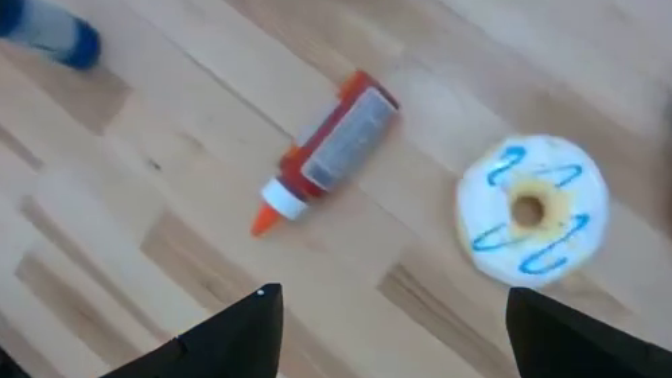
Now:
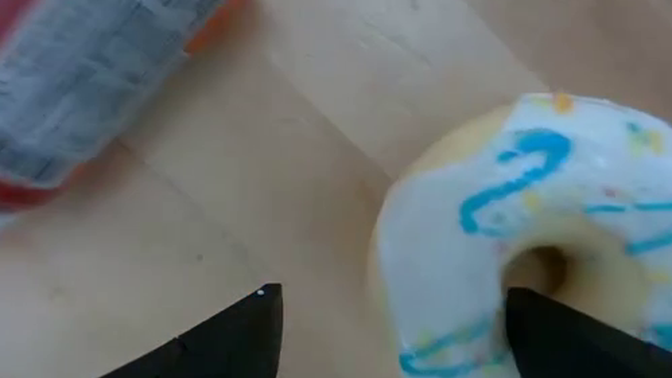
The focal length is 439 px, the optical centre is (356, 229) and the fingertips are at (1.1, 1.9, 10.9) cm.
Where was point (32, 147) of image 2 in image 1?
[327, 172]
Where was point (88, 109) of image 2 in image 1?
[346, 157]
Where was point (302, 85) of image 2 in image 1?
[420, 146]
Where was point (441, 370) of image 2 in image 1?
[488, 247]
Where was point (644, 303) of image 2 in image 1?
[568, 206]
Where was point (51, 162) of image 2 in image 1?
[330, 178]
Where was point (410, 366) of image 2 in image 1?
[476, 246]
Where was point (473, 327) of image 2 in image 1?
[498, 224]
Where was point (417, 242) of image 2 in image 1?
[471, 191]
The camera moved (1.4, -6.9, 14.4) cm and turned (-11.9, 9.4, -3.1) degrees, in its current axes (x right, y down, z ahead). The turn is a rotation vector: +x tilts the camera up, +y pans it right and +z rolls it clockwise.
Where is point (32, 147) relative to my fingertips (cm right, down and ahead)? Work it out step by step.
Same point in image 1: (327, 172)
Lens distortion: small
Without the rotation = (327, 172) rotated by (11.9, -9.4, 3.1) degrees = (256, 69)
Shift in x = 256 - 32 = 224 px
Pixels from centre = 256 - 356 = -100 px
Depth = (focal length · move right - pixels from centre · move ahead) / shift = (439 · 1.4 - (-100) · 14.4) / 224 = (614.6 - (-1440)) / 224 = 2054.6 / 224 = 9.2 cm
Right of the camera = (x - centre x) · depth / focal length = (32 - 356) · 9.2 / 439 = -6.8 cm
Down from the camera = (y - centre y) · depth / focal length = (147 - 229) · 9.2 / 439 = -1.7 cm
From the fingertips = (right, down, depth) - fingertips = (-6.8, -1.7, 9.2) - (1.1, 1.9, 10.9) = (-7.9, -3.6, -1.7) cm
Would closing now pinch that exact spot? no
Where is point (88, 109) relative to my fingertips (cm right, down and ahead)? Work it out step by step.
Same point in image 1: (346, 157)
Lens distortion: small
Without the rotation = (346, 157) rotated by (11.9, -9.4, 3.1) degrees = (277, 54)
Shift in x = 277 - 88 = 189 px
Pixels from centre = 277 - 356 = -79 px
Depth = (focal length · move right - pixels from centre · move ahead) / shift = (439 · 1.4 - (-79) · 14.4) / 189 = (614.6 - (-1137.6)) / 189 = 1752.2 / 189 = 9.3 cm
Right of the camera = (x - centre x) · depth / focal length = (88 - 356) · 9.3 / 439 = -5.7 cm
Down from the camera = (y - centre y) · depth / focal length = (109 - 229) · 9.3 / 439 = -2.5 cm
From the fingertips = (right, down, depth) - fingertips = (-5.7, -2.5, 9.3) - (1.1, 1.9, 10.9) = (-6.8, -4.4, -1.6) cm
Would closing now pinch that exact spot? no
